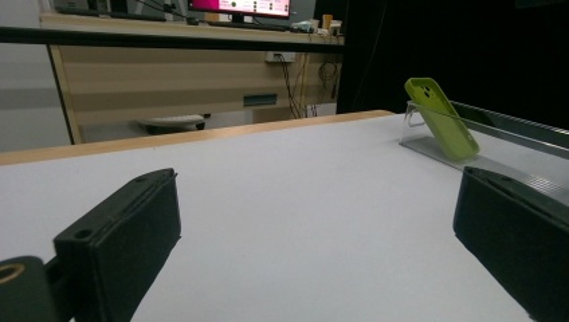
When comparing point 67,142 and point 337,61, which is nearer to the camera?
point 67,142

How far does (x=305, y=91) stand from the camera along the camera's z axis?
1.752m

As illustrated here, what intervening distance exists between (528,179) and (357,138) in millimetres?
233

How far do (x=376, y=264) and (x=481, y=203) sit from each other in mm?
164

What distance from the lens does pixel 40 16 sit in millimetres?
1000

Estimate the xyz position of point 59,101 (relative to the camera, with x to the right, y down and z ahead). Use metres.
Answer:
(-0.882, -0.233, 1.133)

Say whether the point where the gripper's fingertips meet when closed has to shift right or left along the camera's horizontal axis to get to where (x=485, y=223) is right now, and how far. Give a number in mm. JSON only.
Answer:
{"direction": "right", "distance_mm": 46}

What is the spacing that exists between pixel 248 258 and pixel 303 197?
0.347 ft

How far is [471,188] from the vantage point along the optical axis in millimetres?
86

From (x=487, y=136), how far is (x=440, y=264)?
0.230 metres

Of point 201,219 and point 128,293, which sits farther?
point 201,219

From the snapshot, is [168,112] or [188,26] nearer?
[188,26]

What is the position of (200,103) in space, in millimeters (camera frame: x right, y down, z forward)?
(-422, -287, 1476)

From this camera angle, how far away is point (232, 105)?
5.177ft

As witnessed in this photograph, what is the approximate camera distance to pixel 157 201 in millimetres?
79

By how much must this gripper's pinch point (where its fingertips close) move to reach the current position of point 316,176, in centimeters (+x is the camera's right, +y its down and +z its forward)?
(2.9, 1.3, 24.7)

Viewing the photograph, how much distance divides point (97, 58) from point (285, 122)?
99.4 cm

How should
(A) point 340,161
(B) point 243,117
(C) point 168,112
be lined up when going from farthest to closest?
(B) point 243,117
(C) point 168,112
(A) point 340,161

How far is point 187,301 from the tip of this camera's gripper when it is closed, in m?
0.133

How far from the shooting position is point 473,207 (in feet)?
0.281

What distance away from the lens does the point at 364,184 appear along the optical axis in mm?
351

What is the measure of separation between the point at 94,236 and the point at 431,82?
548 mm

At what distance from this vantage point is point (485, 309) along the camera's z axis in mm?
200

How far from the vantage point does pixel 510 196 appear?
2.93 inches

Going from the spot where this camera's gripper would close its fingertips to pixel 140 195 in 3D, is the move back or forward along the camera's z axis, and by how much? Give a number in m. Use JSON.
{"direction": "back", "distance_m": 0.038}

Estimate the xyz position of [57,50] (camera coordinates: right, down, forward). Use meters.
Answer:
(-0.850, -0.413, 1.079)

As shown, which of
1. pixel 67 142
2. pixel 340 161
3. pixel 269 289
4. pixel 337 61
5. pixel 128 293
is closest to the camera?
pixel 128 293
